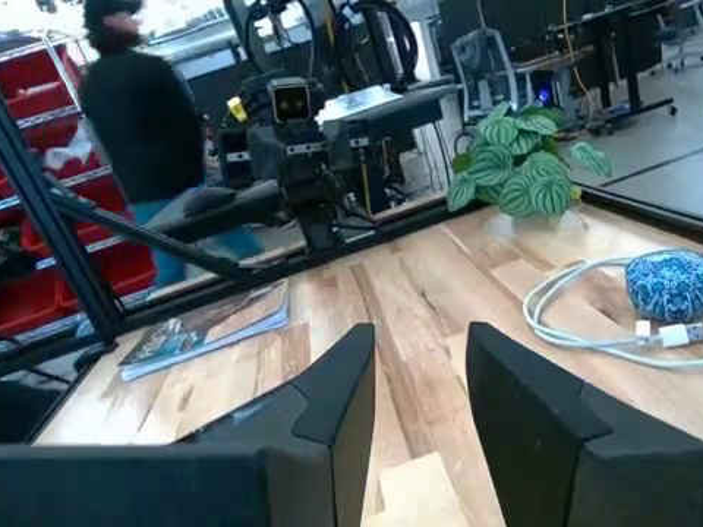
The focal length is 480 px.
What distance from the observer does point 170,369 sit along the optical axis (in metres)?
0.59

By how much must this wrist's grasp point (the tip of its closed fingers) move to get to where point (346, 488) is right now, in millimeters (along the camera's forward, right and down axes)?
(-44, -18, 11)

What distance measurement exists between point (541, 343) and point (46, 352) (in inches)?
29.58

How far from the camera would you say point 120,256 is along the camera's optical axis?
2.75m

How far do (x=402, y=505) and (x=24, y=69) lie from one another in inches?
120.59

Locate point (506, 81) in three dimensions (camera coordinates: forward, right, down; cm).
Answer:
(372.3, 123.4, -145.1)

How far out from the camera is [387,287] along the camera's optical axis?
59.0 centimetres

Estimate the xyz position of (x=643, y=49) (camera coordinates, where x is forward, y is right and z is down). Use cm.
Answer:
(367.6, 235.1, -172.6)

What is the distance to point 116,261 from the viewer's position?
2.76 m

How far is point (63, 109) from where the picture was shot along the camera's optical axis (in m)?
2.60

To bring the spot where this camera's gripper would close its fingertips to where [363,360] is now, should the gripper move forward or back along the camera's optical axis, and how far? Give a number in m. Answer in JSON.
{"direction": "back", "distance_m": 0.025}

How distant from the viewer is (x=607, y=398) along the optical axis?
0.07 metres

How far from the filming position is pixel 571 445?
2.33 inches

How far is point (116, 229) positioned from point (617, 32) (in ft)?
13.77

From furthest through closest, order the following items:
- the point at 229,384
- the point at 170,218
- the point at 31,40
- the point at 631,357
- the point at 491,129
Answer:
the point at 31,40, the point at 170,218, the point at 491,129, the point at 229,384, the point at 631,357

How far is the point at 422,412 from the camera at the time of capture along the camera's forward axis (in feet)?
1.18

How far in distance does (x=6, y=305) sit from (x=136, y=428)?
9.477 feet

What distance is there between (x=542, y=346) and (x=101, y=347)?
647mm

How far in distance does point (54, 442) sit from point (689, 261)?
626mm

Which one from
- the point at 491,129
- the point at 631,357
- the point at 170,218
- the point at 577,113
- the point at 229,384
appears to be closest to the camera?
the point at 631,357

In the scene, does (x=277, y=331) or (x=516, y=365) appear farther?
(x=277, y=331)

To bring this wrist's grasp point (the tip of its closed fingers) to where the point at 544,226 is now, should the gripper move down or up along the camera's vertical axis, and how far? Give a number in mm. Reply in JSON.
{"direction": "up", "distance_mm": 68}

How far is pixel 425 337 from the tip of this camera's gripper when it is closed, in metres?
0.36

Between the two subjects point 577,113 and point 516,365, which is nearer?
point 516,365

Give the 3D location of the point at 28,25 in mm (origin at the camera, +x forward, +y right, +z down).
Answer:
(2536, -1653, -1224)

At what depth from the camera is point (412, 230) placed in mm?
753

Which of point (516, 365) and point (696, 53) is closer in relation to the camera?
point (516, 365)
